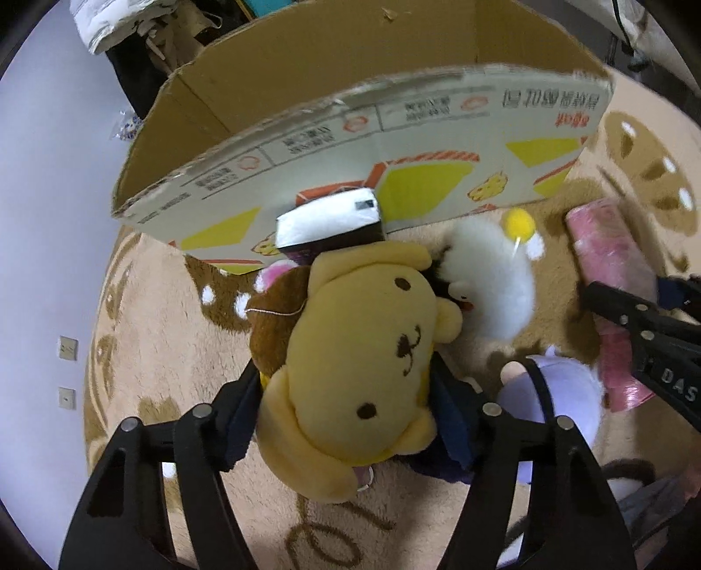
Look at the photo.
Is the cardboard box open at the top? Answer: Yes, the cardboard box is open at the top.
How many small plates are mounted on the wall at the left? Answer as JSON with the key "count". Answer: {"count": 2}
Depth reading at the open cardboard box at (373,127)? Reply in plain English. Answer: The depth is 8 centimetres.
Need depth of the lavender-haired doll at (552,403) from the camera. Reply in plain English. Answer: 8 centimetres from the camera.
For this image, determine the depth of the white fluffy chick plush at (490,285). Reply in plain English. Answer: Approximately 10 centimetres.
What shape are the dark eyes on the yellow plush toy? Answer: The eyes are round.
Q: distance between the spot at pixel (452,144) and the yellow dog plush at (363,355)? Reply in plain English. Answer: About 9 centimetres, straight-line.
